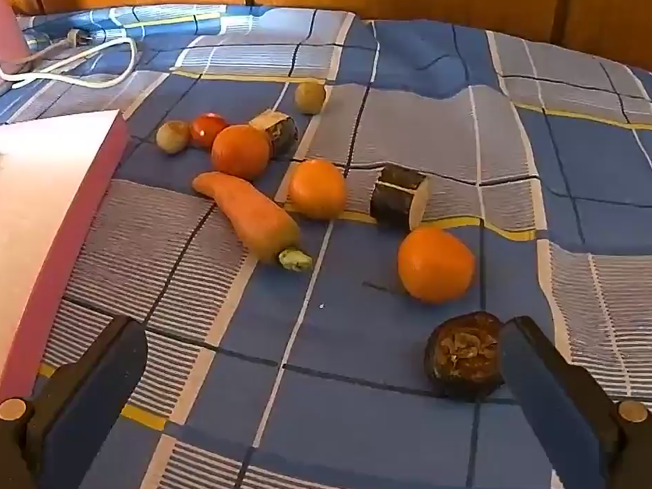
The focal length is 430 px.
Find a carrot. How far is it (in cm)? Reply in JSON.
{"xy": [263, 225], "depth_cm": 22.9}
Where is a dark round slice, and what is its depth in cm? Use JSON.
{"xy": [461, 351], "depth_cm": 17.0}
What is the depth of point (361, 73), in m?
0.386
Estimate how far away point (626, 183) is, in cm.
27.2
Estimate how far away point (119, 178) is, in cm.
30.2
